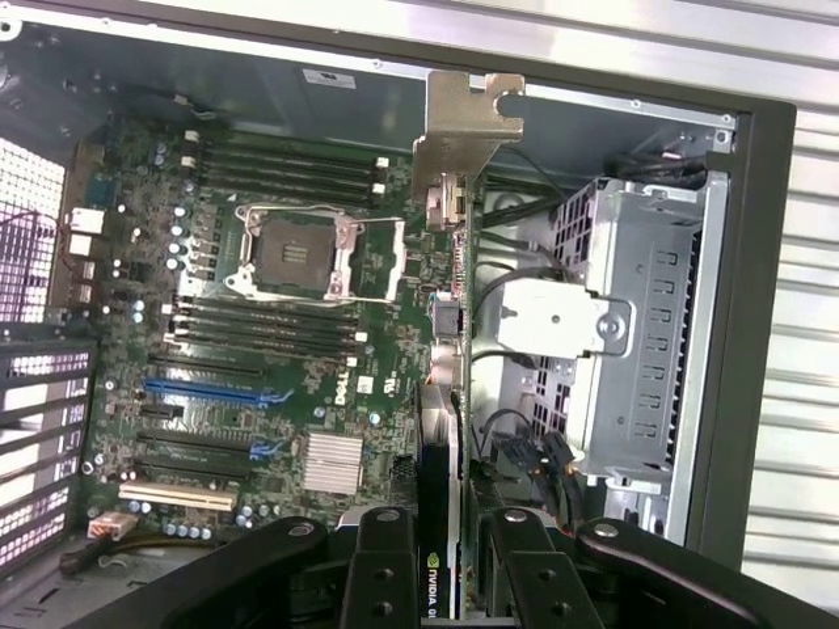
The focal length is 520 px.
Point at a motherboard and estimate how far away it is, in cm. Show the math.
Pixel: (264, 271)
Edges: (213, 538), (283, 138)
Size in the image = sqrt((283 - 213)^2 + (538 - 138)^2) = 406 px
Real size: about 31.9 cm
Distance = focal length * real size / size in the image = 520 * 31.9 / 406 = 40.9 cm
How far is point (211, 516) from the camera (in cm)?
40.1
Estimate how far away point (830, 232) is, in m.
0.434
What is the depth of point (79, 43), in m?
0.282
